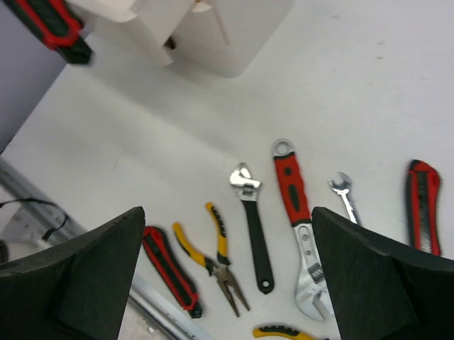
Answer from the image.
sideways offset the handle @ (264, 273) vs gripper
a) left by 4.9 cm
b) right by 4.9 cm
b) right by 4.9 cm
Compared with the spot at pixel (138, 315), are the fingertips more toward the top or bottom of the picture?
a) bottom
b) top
b) top
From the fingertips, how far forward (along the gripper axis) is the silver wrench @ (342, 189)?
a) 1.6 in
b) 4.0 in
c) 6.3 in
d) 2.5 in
c) 6.3 in
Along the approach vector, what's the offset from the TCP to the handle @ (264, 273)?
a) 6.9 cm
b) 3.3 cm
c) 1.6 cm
a) 6.9 cm
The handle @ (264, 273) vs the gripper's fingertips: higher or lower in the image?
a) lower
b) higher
a) lower
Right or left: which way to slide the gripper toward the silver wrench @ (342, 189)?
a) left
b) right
b) right
